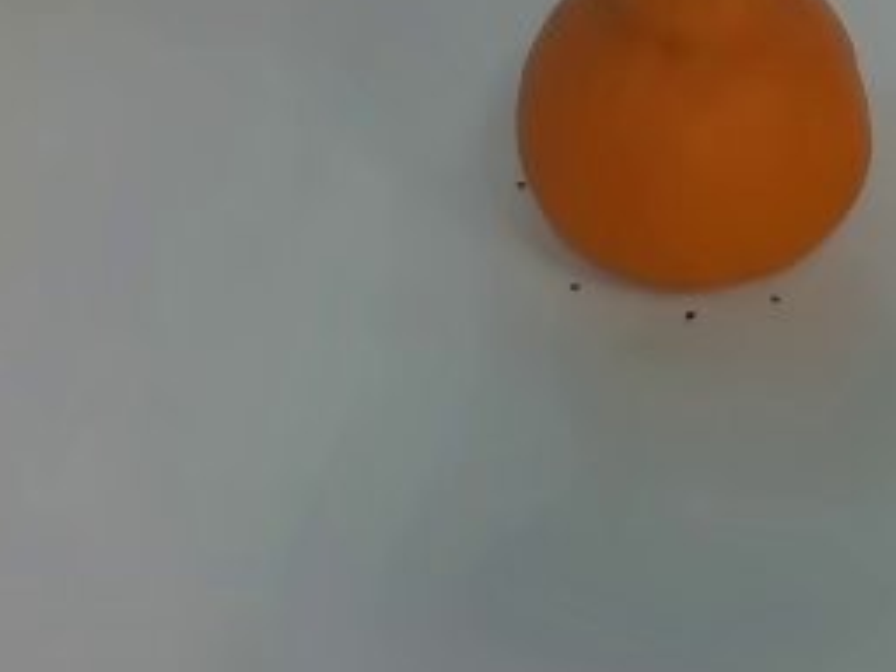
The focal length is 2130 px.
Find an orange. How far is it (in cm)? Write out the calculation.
Pixel: (694, 110)
Opposite edges: (555, 236), (827, 5)
Size in pixels = √((827 - 555)² + (236 - 5)²) = 357 px
Physical size ≈ 7.8 cm
Depth = focal length · physical size / size in pixels = 2130 · 7.8 / 357 = 46.5 cm
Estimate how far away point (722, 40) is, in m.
0.442
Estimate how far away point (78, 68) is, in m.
0.534
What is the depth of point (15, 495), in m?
0.440
